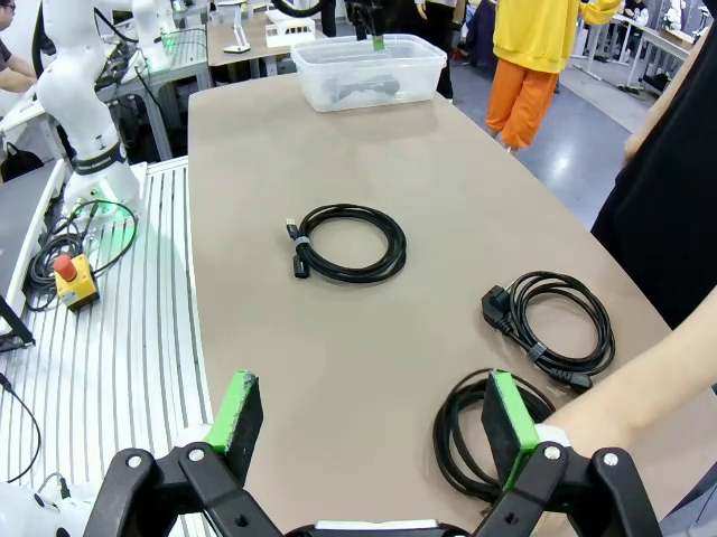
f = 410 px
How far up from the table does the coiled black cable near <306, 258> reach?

Approximately 24 mm.

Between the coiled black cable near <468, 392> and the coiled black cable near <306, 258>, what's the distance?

Approximately 258 mm.

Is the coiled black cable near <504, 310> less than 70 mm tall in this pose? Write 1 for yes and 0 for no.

1

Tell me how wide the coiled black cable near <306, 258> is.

Approximately 147 mm.

